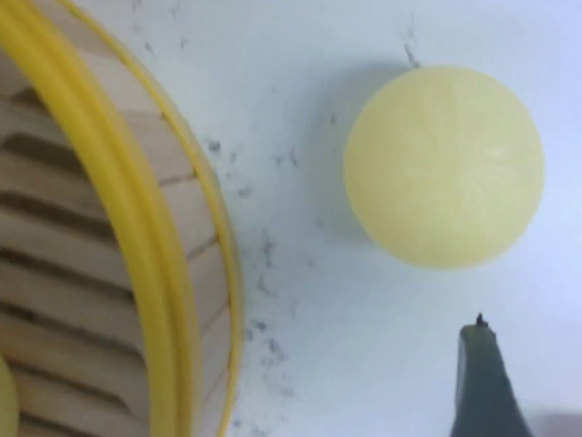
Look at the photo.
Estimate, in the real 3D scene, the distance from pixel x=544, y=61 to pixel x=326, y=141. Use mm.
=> About 71 mm.
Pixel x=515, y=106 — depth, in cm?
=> Somewhere near 15.6 cm.
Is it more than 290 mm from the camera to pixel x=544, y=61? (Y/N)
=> N
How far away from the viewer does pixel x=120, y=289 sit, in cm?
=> Approximately 17.0 cm.
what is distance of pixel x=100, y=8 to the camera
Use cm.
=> Roughly 19.4 cm.
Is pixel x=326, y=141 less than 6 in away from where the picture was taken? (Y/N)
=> N
